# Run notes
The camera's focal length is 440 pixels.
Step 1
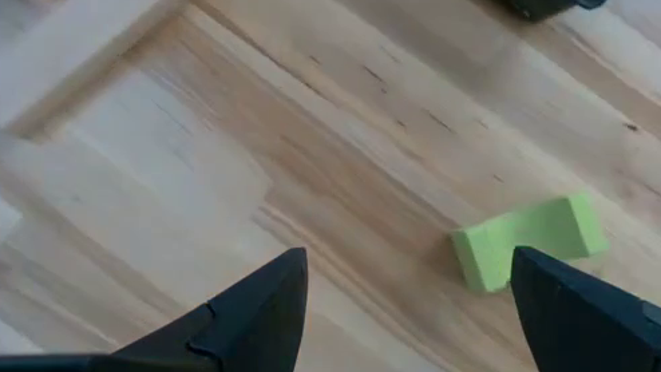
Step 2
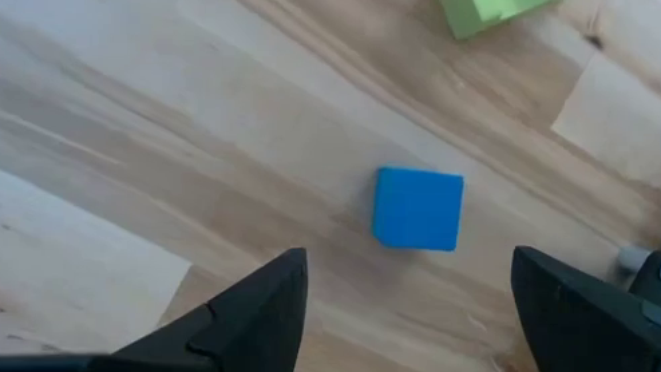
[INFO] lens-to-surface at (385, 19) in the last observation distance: 18.8 centimeters
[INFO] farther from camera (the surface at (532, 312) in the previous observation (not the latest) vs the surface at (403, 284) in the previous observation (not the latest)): The surface at (403, 284) in the previous observation (not the latest)
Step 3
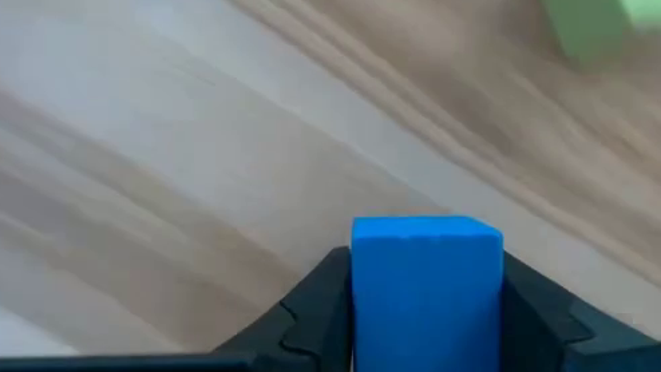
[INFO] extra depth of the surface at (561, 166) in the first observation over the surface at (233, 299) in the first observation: 14.0 centimeters
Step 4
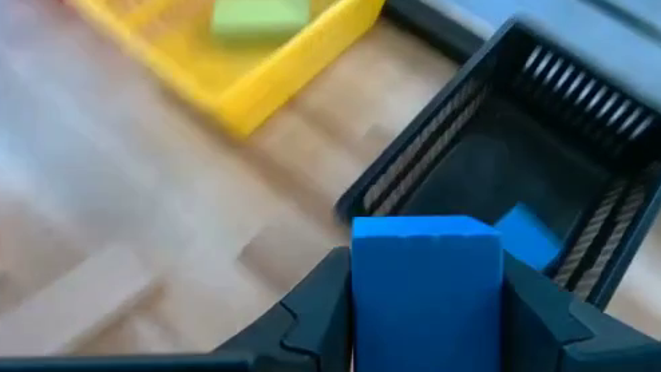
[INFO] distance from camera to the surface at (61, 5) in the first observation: 21.9 centimeters
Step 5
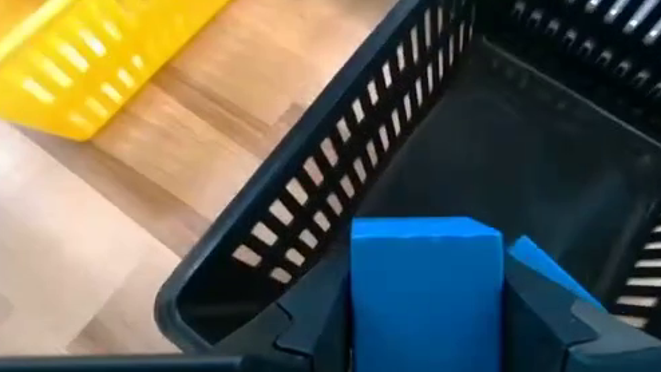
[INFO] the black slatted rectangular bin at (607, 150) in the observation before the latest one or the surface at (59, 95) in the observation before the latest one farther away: The surface at (59, 95) in the observation before the latest one
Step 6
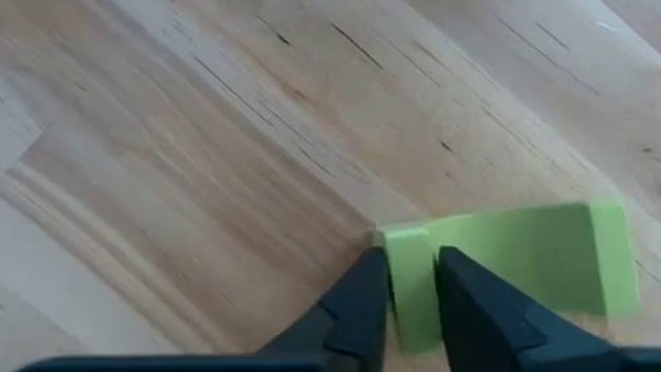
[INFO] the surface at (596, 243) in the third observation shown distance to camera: 11.9 centimeters
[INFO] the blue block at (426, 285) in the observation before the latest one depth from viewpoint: 8.4 centimeters
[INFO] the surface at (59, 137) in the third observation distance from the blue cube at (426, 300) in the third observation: 11.1 centimeters
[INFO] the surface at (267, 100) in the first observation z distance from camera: 22.6 centimeters
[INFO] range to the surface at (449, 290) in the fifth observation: 8.3 centimeters
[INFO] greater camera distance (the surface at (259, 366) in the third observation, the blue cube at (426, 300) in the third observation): The blue cube at (426, 300) in the third observation
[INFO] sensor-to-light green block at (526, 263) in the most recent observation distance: 11.7 centimeters
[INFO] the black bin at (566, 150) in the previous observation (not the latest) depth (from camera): 15.1 centimeters
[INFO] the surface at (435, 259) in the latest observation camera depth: 10.7 centimeters
